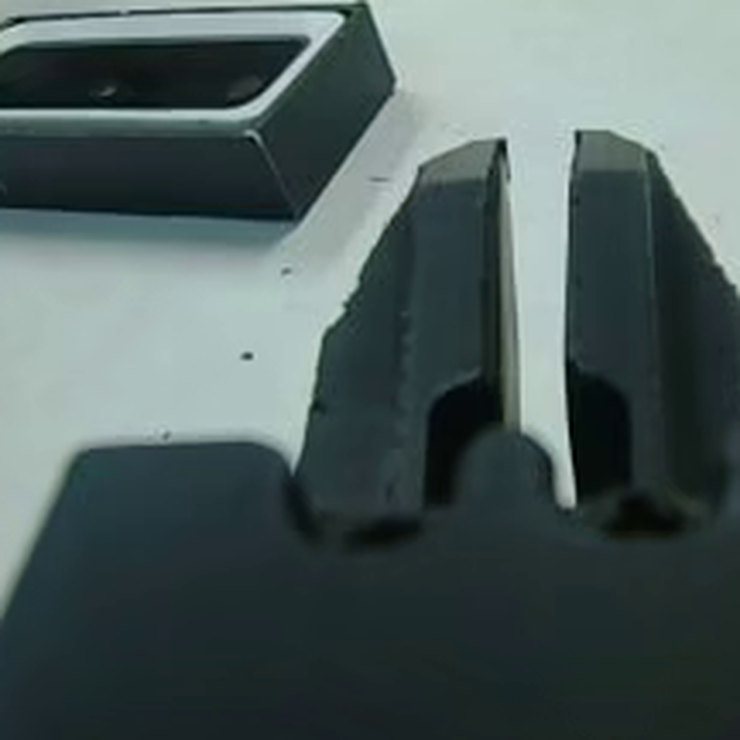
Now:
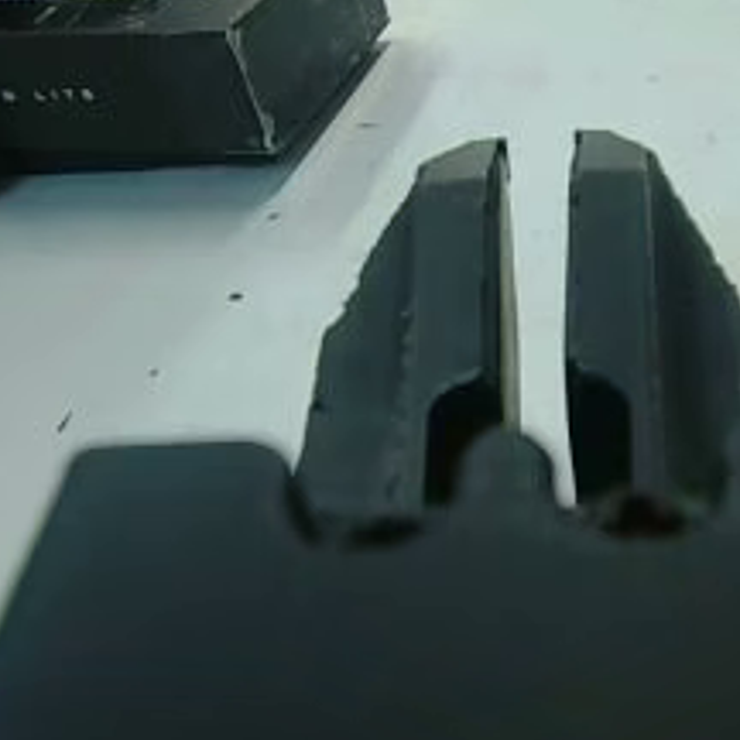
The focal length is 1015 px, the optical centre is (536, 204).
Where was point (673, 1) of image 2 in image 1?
[682, 57]
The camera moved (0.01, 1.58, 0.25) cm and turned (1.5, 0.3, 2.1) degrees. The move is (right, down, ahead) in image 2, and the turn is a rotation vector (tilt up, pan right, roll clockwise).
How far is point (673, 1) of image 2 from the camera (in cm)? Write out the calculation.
In image 1: (682, 57)
Lens distortion: small
Without the rotation = (682, 57) rotated by (-1.5, -0.3, -2.1) degrees = (671, 79)
Parallax in y = 79 - 1 = 78 px
Pixels from centre = 79 - 204 = -125 px
Depth = (focal length * move down - pixels from centre * move ahead) / parallax = (1015 * 1.58 - (-125) * 0.25) / 78 = (1603.7 - (-31.25)) / 78 = 1634.95 / 78 = 21.0 cm
